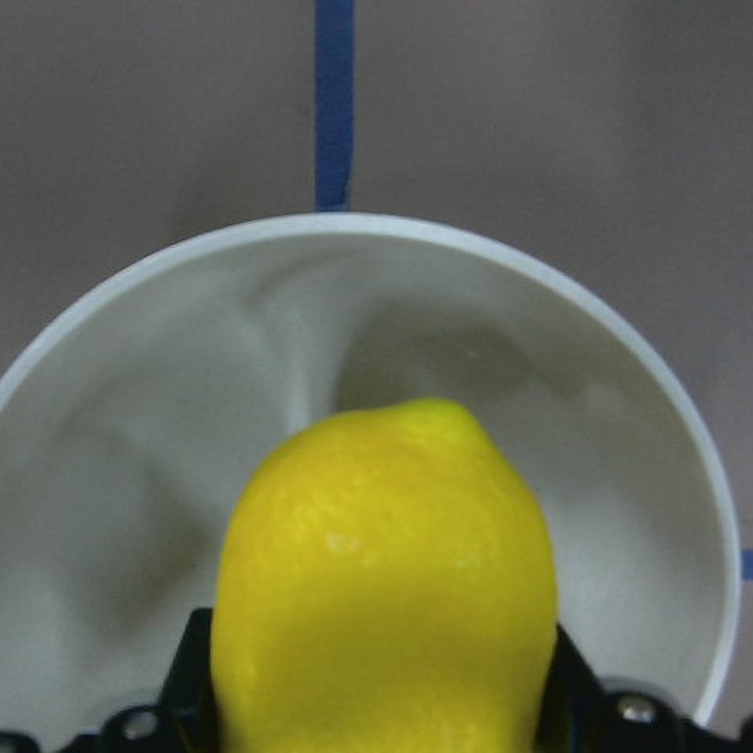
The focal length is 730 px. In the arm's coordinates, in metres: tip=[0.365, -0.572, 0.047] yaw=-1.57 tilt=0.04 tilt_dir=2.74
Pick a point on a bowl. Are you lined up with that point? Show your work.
Bowl: at (110, 454)
Spot straight below the gripper: (364, 639)
Offset right in the image ≈ -0.060 m
Offset up in the image ≈ 0.037 m
Image right, in the arm's axes = (cos(yaw), sin(yaw)) = (cos(-1.57), sin(-1.57)) = (0.001, -1.000)
Image up, in the arm's axes = (-sin(yaw), cos(yaw)) = (1.000, 0.001)
Move = offset right * image right + offset up * image up = -0.060 * (0.001, -1.000) + 0.037 * (1.000, 0.001) = (0.037, 0.060) m
Goal = tip + move = (0.365, -0.572) + (0.037, 0.060) = (0.402, -0.512) m
Length of the move = sqrt(0.037^2 + 0.060^2) = 0.070 m
Lined up (within 0.02 m)? 0.070 >= 0.02, so no
